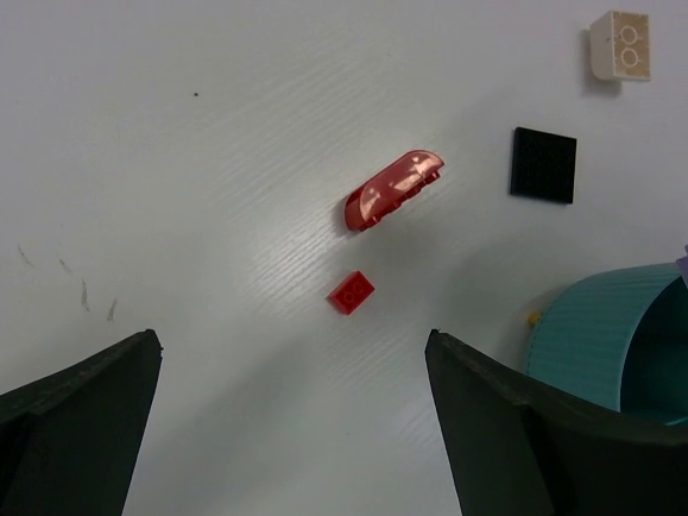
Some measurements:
<question>In the picture, if the small red brick near (352, 291) slid a little to the right, would the sideways gap between the small red brick near (352, 291) and the tan brick near (619, 45) widen?
(A) yes
(B) no</question>
<answer>B</answer>
<question>If the camera image is displayed rotated a half-turn, which side, right or left, would the small red brick near (352, 291) be on relative to the tan brick near (619, 45)?
(A) left
(B) right</question>
<answer>B</answer>
